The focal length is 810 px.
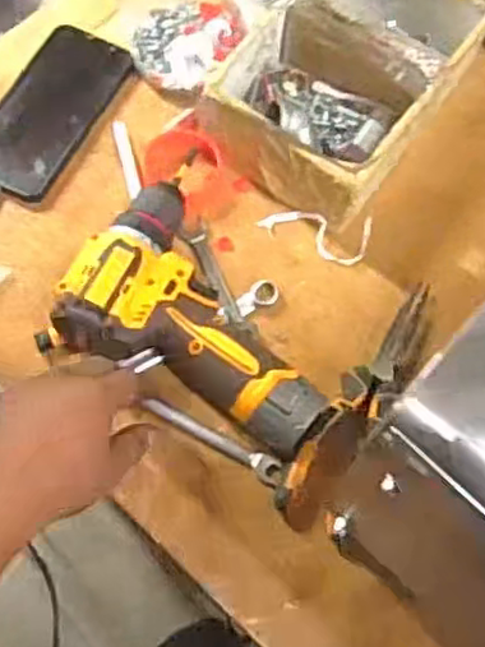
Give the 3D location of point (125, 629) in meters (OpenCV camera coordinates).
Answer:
(-0.194, 0.505, 1.350)

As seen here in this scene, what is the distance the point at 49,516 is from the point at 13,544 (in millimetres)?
24

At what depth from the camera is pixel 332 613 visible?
1.846ft

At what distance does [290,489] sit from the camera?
57.4 cm

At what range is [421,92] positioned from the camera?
61.7 centimetres

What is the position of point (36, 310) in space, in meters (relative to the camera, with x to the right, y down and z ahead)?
(-0.163, -0.011, 0.632)

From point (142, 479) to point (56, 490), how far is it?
0.447ft

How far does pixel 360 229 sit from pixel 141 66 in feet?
0.792

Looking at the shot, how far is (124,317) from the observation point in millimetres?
566

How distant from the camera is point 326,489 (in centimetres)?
57.3

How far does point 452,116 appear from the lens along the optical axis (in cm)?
72.0

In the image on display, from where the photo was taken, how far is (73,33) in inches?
28.13

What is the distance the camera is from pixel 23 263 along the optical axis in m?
0.645

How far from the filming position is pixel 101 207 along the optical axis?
2.259 feet

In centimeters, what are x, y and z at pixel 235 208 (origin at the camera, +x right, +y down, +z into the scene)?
(-0.6, -9.7, 67.1)
